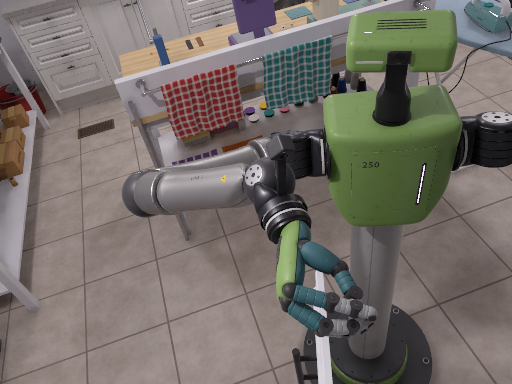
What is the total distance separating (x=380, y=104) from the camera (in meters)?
0.868

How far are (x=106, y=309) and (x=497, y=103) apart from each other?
2.848 meters

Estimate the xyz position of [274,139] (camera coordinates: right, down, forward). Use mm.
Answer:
(21, -61, 492)

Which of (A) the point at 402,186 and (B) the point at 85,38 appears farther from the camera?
(B) the point at 85,38

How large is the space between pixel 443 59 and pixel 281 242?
1.456ft

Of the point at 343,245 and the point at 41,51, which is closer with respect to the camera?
the point at 343,245

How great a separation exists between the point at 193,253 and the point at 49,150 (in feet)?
5.605

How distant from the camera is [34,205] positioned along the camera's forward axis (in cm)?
290.9

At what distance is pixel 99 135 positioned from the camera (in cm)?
338.9

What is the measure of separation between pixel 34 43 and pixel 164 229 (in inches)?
74.26

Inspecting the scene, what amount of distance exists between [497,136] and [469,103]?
239.8 cm

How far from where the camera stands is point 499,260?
2110 mm

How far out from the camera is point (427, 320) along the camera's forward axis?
195.0cm

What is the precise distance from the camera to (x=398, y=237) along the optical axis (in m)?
1.195

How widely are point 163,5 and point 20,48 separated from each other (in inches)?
56.71

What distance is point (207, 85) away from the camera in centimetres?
178.9

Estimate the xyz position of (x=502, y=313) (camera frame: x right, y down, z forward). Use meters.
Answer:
(1.114, 0.549, 1.923)

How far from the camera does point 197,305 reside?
2179mm

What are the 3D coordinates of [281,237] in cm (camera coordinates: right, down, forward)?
(3.1, 5.5, 51.7)

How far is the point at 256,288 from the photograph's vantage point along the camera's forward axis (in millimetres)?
2199

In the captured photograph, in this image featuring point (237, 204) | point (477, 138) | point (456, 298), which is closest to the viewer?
point (237, 204)

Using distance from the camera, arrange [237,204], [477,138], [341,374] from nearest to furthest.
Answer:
1. [237,204]
2. [477,138]
3. [341,374]

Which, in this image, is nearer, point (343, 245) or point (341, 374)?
point (341, 374)
